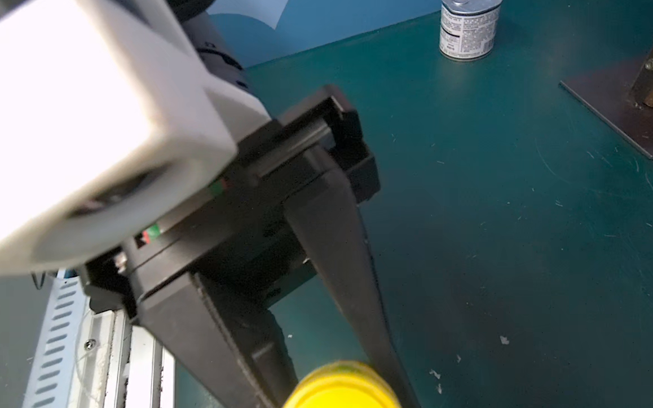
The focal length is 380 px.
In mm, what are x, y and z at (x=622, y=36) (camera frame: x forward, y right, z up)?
(521, 402, 209)

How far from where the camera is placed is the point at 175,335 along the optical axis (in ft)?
0.380

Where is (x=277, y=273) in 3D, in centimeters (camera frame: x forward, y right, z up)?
(14.2, -1.8, -2.5)

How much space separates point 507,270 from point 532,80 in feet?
0.920

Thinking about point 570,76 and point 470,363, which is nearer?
point 470,363

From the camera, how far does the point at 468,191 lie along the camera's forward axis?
388 mm

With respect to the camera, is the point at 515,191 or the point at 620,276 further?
the point at 515,191

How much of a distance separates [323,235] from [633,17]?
0.665 meters

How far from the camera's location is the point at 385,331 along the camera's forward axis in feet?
0.351

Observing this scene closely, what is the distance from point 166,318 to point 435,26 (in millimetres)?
625

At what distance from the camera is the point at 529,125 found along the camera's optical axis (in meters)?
0.437

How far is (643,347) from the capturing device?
26.6cm

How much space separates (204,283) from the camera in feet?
0.399

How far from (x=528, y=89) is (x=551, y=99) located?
0.100 feet

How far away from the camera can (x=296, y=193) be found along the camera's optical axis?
0.121m

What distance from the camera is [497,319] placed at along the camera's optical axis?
297mm

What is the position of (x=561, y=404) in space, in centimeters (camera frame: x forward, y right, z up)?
(25.1, 16.4, -13.1)

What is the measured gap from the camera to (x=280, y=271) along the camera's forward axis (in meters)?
0.143

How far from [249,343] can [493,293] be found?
0.835 ft

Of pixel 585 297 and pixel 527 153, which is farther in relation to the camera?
pixel 527 153

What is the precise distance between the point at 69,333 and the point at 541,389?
16.00 inches

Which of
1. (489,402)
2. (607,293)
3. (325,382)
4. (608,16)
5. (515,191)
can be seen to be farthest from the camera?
(608,16)

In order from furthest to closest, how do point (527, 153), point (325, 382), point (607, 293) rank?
point (527, 153) > point (607, 293) > point (325, 382)
